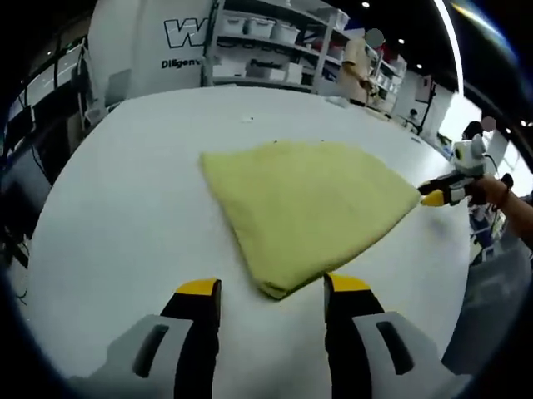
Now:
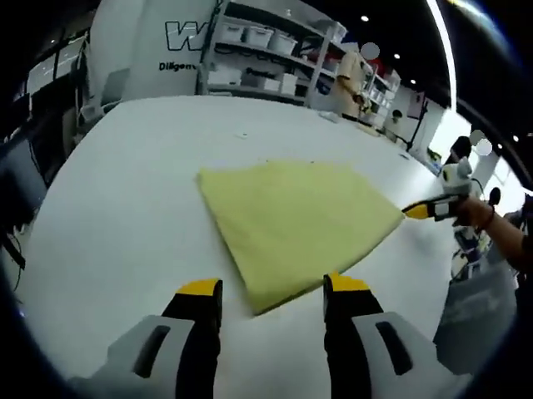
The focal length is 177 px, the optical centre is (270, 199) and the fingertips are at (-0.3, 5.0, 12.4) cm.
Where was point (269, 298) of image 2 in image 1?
[277, 285]
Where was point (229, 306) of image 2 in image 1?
[233, 295]
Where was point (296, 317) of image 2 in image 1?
[303, 307]
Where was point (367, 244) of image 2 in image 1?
[383, 225]
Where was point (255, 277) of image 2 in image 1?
[262, 262]
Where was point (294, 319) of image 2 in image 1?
[300, 310]
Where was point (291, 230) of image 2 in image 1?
[301, 211]
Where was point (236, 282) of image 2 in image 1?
[242, 268]
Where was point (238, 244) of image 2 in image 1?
[244, 228]
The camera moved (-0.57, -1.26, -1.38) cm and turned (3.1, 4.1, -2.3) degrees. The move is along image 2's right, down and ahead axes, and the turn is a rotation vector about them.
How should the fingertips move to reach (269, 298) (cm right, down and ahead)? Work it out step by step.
In image 1: (277, 285)
Lens distortion: too large to triangulate
Estimated depth ≈ 14.6 cm
Right of the camera ≈ -0.1 cm
Down from the camera ≈ 9.2 cm
From the fingertips = (right, down, depth) − fingertips = (-0.1, 9.2, 14.6) − (-0.3, 5.0, 12.4) = (0.2, 4.2, 2.2) cm
Would the fingertips close on that exact spot? no
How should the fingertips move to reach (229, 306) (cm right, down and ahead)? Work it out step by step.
In image 1: (233, 295)
Lens distortion: too large to triangulate
Estimated depth ≈ 13.4 cm
Right of the camera ≈ -3.6 cm
Down from the camera ≈ 9.6 cm
From the fingertips = (right, down, depth) − fingertips = (-3.6, 9.6, 13.4) − (-0.3, 5.0, 12.4) = (-3.3, 4.6, 1.0) cm
Would the fingertips close on that exact spot? no
